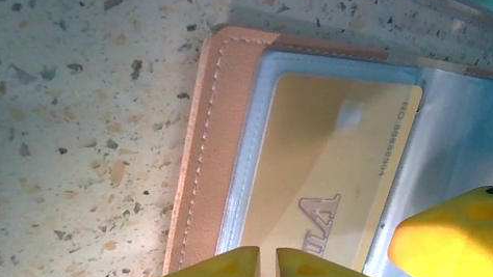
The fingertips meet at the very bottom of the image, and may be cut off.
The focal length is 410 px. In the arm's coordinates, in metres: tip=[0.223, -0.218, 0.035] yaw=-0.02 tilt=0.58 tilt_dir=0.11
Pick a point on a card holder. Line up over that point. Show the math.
Card holder: pixel (202, 142)
Spot straight below the gripper: (231, 228)
Offset right in the image: about -0.006 m
Offset up in the image: about 0.026 m
Image right, in the arm's axes = (cos(yaw), sin(yaw)) = (cos(-0.02), sin(-0.02)) = (1.000, -0.020)
Image up, in the arm's axes = (-sin(yaw), cos(yaw)) = (0.020, 1.000)
Move = offset right * image right + offset up * image up = -0.006 * (1.000, -0.020) + 0.026 * (0.020, 1.000) = (-0.005, 0.026) m
Target = tip + move = (0.223, -0.218) + (-0.005, 0.026) = (0.218, -0.192) m
Distance to move = sqrt((-0.005)^2 + 0.026^2) = 0.026 m
Already lined up (within 0.02 m)? 0.026 >= 0.02, so no
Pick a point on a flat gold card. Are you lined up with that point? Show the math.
Flat gold card: pixel (335, 153)
Spot straight below the gripper: (231, 228)
Offset right in the image: about 0.032 m
Offset up in the image: about 0.016 m
Image right, in the arm's axes = (cos(yaw), sin(yaw)) = (cos(-0.02), sin(-0.02)) = (1.000, -0.020)
Image up, in the arm's axes = (-sin(yaw), cos(yaw)) = (0.020, 1.000)
Move = offset right * image right + offset up * image up = 0.032 * (1.000, -0.020) + 0.016 * (0.020, 1.000) = (0.032, 0.015) m
Target = tip + move = (0.223, -0.218) + (0.032, 0.015) = (0.255, -0.203) m
Distance to move = sqrt(0.032^2 + 0.015^2) = 0.035 m
Lined up (within 0.02 m)? 0.035 >= 0.02, so no
